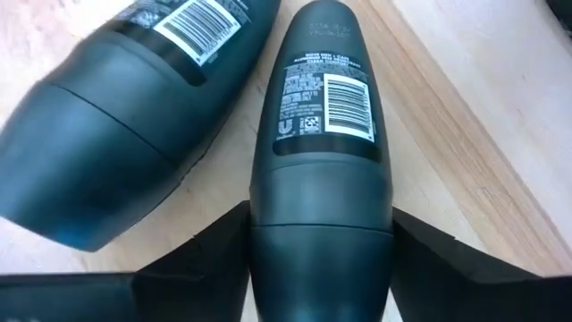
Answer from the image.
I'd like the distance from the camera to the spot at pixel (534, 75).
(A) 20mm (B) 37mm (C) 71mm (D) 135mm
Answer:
D
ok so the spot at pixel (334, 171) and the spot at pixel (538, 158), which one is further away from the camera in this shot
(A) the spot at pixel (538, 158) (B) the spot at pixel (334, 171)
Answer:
A
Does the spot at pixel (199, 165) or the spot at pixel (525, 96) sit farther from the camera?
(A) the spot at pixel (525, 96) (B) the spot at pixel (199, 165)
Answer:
A
